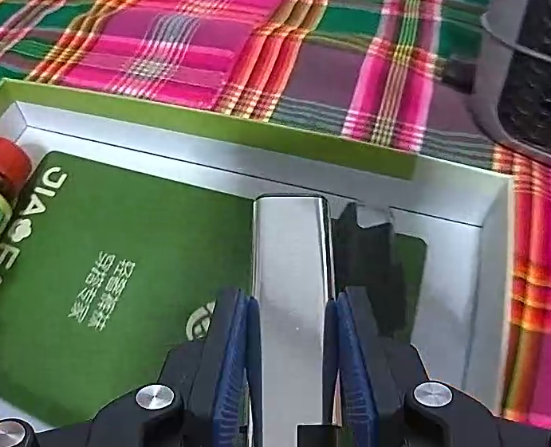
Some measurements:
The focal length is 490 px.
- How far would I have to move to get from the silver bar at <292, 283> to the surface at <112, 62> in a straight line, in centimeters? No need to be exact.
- About 21 cm apart.
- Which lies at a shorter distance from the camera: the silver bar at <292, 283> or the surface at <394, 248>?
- The closer one is the silver bar at <292, 283>.
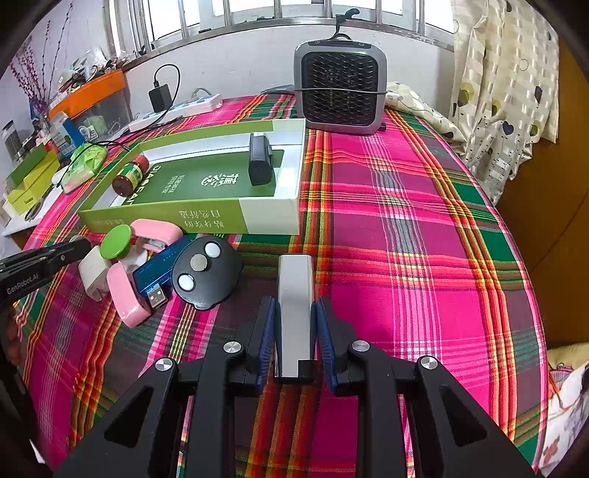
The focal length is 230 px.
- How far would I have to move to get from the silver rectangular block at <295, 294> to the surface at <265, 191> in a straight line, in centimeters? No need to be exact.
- About 11 cm apart.
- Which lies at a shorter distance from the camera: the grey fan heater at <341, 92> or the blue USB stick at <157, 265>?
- The closer one is the blue USB stick.
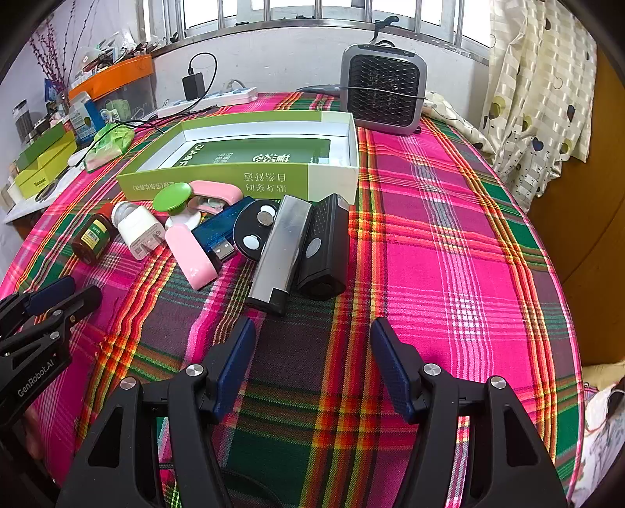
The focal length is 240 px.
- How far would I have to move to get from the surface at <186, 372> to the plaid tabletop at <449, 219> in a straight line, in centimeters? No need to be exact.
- About 21 cm apart.
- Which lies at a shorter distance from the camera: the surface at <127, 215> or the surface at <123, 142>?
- The closer one is the surface at <127, 215>.
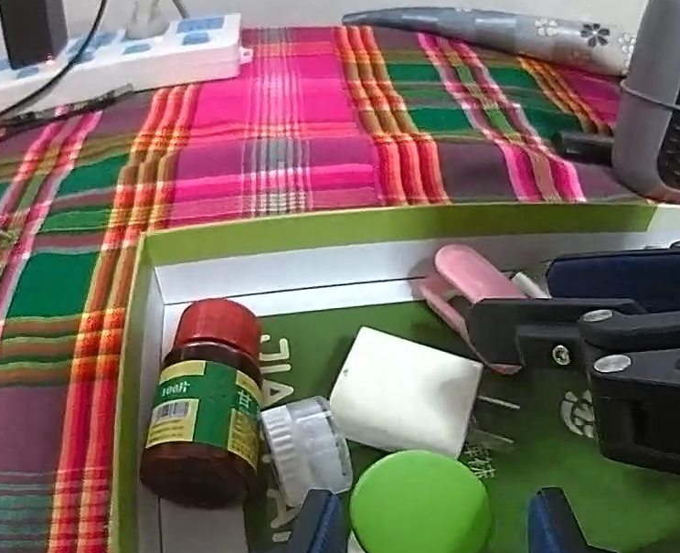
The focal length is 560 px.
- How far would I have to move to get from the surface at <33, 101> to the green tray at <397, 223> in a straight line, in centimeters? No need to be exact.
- About 29 cm apart.
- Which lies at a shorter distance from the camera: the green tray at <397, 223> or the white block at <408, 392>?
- The closer one is the white block.
